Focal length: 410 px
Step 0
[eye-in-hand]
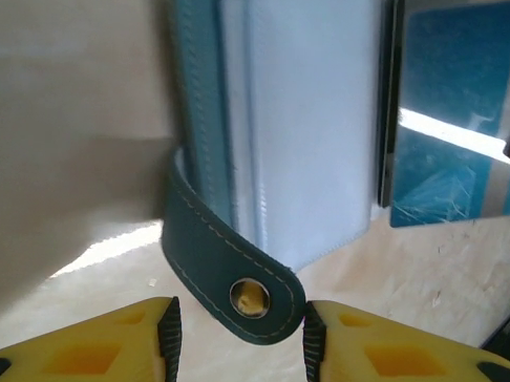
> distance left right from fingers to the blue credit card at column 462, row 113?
right: 0.078 m
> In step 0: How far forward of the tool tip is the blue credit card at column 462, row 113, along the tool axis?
~0.071 m
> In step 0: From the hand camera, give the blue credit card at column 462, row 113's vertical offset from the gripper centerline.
up: 0.025 m
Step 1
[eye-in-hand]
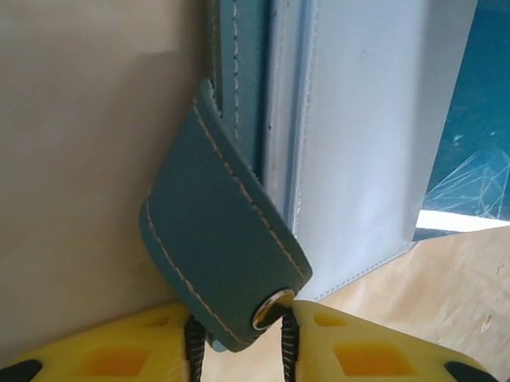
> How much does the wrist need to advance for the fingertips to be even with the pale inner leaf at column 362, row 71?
~0.018 m
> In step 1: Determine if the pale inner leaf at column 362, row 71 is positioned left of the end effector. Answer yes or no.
no
